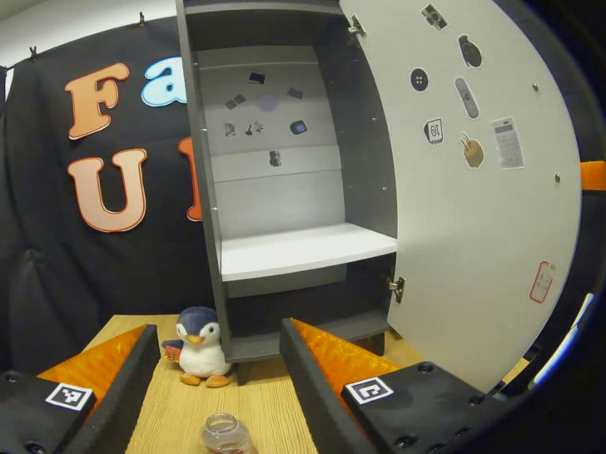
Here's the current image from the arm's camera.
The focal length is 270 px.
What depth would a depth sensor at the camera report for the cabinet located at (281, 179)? 0.699 m
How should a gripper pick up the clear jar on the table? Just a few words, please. Gently, by its sides
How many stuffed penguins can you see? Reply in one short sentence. There is one stuffed penguin.
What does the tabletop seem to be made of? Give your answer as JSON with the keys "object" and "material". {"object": "tabletop", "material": "wood"}
